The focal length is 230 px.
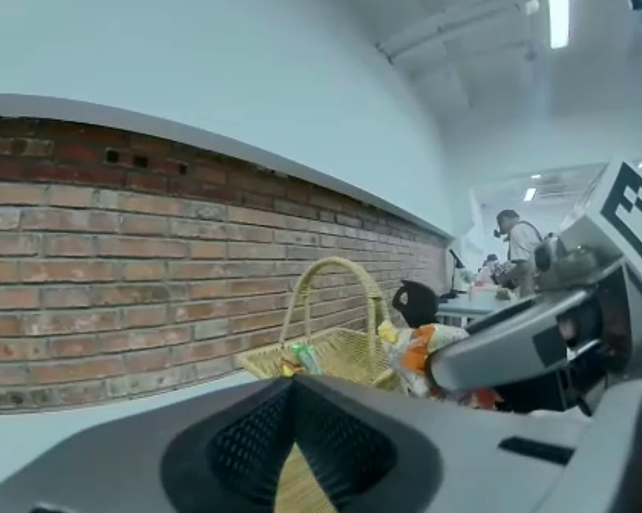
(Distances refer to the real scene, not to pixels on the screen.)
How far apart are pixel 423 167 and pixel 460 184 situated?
1.39 metres

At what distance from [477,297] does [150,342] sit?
8.060ft

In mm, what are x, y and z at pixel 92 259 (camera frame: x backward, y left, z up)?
(-387, 524, -4)

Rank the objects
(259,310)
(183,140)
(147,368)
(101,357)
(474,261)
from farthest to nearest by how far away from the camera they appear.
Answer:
(474,261)
(259,310)
(183,140)
(147,368)
(101,357)

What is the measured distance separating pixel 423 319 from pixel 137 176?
4.213ft

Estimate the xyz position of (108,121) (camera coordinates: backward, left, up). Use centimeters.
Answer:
(-36.0, 48.0, 32.2)

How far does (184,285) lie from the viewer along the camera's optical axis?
22.10 inches

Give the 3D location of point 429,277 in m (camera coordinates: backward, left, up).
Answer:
(-2.251, -1.095, -0.210)

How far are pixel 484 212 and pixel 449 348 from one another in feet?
12.24

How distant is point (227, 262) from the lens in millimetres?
667

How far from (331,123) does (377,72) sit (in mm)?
965

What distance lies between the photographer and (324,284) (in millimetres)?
1006

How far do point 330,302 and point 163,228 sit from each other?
0.73 meters

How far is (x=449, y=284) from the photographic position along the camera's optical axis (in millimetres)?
2720

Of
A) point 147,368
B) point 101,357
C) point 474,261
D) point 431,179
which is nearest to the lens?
point 101,357

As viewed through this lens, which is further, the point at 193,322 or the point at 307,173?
the point at 307,173

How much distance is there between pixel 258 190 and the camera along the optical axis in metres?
0.77

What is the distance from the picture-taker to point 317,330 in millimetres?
959

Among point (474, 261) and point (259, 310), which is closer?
point (259, 310)

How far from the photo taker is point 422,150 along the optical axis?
192.4cm

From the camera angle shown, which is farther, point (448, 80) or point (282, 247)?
point (448, 80)

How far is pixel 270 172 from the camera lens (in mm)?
814

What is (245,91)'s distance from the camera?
0.58 meters
